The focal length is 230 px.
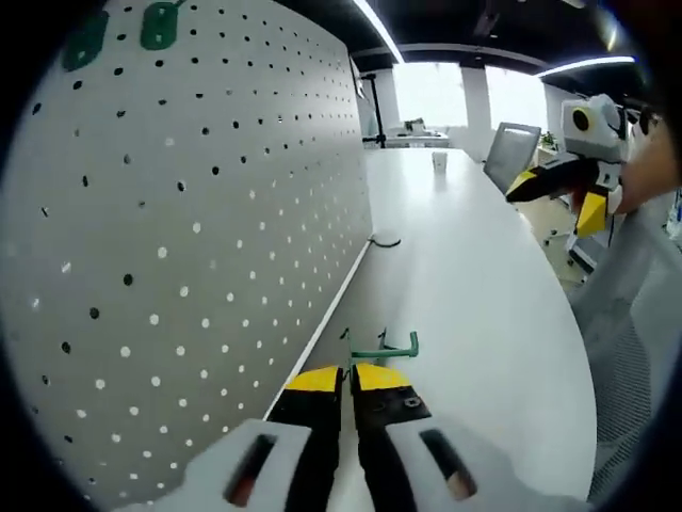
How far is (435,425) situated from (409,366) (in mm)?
171

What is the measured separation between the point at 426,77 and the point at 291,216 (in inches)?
231.84

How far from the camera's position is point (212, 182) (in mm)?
113

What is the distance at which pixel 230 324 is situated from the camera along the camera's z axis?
0.447 feet

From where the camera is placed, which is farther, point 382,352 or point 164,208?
point 382,352

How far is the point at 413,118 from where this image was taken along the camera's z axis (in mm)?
4373

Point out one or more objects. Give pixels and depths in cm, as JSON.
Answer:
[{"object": "green hook", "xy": [384, 353], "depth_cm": 21.3}, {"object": "white pegboard", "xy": [192, 245], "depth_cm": 10.6}, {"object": "white table", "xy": [469, 309], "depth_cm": 25.0}, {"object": "small cup", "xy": [439, 160], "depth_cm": 80.2}, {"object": "chair", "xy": [510, 155], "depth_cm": 71.7}]

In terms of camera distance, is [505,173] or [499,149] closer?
[505,173]

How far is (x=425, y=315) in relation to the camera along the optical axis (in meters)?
0.259

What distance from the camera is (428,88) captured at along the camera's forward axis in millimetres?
3866

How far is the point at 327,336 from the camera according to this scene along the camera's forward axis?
0.843 ft

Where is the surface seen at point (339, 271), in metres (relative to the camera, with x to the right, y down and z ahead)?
(-0.006, 0.014, 0.306)

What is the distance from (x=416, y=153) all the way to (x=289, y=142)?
1451 mm

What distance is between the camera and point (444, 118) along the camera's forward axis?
13.723 feet

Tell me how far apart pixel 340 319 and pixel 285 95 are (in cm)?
25.5

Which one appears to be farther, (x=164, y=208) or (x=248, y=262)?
(x=248, y=262)

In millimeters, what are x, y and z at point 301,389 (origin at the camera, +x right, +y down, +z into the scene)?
(-17, 52, 79)

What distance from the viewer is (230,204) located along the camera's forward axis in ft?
0.422
